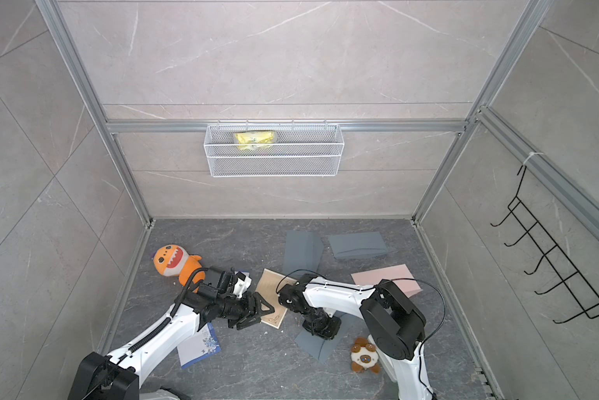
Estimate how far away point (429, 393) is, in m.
0.630
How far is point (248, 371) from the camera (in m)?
0.839
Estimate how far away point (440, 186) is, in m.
1.115
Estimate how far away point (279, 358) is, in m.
0.862
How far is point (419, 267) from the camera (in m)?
1.075
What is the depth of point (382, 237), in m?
1.167
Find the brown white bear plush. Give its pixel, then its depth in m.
(365, 356), 0.829 m
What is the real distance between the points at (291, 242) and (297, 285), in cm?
44.4
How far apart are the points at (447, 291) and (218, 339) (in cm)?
85.5
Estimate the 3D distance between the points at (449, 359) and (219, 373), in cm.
69.2
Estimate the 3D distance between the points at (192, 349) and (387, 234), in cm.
87.1
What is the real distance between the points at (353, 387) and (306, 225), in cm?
63.6
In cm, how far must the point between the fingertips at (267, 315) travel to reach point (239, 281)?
12.4
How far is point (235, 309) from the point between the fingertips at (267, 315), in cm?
12.5
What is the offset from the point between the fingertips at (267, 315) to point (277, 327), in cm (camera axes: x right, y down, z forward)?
3.2, 6.8, 11.5
